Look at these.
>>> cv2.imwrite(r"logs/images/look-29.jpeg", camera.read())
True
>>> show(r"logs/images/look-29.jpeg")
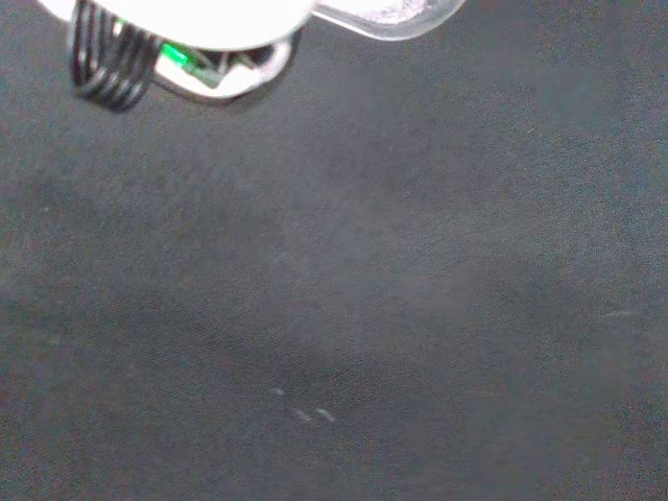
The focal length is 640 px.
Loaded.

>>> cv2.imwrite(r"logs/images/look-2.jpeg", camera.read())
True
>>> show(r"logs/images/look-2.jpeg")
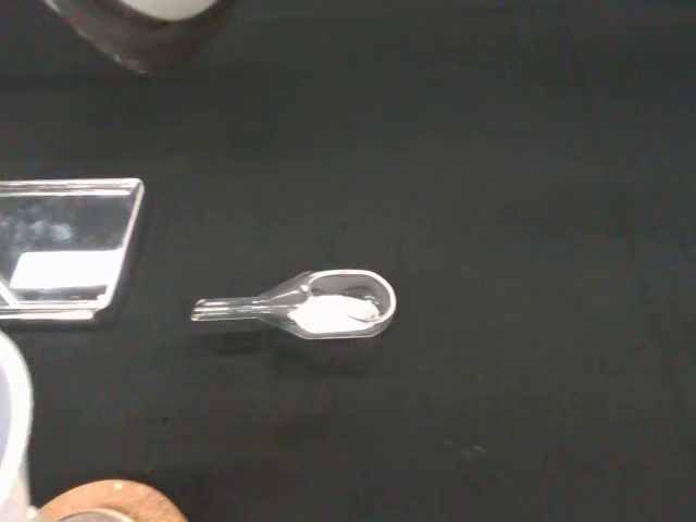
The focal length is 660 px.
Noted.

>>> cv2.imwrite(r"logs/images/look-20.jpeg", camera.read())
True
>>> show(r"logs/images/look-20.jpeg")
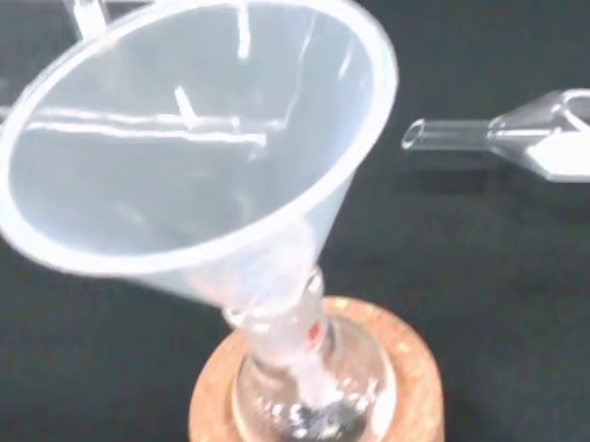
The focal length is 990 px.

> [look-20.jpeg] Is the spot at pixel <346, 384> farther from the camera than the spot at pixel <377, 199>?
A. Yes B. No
B
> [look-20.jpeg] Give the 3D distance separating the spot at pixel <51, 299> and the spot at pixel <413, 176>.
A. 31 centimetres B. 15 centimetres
B
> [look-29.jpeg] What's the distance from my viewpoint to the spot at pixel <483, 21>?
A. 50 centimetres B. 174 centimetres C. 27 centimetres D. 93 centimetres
C
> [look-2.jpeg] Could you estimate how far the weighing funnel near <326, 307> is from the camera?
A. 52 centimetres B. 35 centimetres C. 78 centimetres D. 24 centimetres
B
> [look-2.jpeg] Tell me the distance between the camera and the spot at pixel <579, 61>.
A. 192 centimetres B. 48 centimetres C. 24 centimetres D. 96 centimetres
B
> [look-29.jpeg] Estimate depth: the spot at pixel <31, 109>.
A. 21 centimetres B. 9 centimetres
A
